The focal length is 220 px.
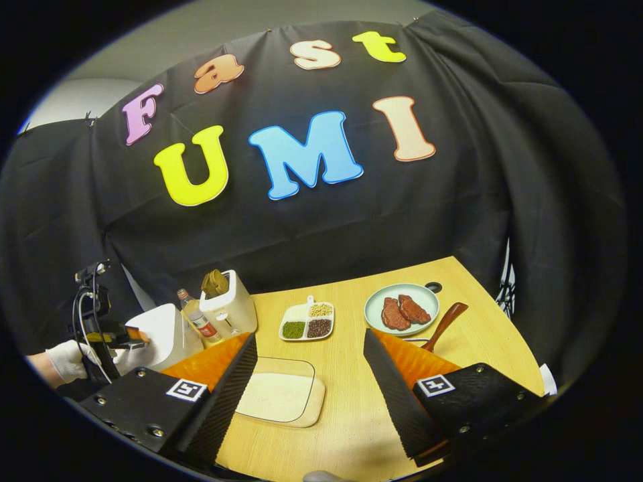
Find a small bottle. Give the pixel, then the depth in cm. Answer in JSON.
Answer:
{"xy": [197, 320], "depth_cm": 52.1}

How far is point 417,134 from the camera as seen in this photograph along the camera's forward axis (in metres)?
0.658

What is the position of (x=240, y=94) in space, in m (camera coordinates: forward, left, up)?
(0.601, 0.292, 0.641)

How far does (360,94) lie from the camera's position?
61.5 centimetres

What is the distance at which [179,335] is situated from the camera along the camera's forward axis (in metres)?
0.402

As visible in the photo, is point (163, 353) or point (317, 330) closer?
point (163, 353)

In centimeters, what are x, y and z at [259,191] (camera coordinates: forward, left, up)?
(74.0, 22.0, 20.2)

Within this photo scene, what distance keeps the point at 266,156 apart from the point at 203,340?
74.7 centimetres

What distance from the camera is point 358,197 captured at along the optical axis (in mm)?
751

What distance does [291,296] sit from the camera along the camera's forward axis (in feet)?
2.430

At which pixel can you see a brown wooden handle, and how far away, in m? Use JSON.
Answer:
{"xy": [447, 323], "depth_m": 0.297}

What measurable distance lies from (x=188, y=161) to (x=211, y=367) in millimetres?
870

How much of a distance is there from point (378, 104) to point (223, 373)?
2.881 feet

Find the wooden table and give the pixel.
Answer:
[346, 408]

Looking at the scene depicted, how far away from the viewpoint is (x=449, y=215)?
75.7 centimetres

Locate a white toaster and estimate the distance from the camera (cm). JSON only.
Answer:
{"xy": [231, 308], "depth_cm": 52.4}

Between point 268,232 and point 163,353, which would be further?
point 268,232

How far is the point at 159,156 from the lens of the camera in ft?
2.131

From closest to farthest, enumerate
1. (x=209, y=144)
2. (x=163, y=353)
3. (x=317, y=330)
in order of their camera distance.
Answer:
1. (x=163, y=353)
2. (x=317, y=330)
3. (x=209, y=144)

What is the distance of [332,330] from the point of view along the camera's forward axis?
1.727 feet

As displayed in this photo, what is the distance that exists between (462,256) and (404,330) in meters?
0.551
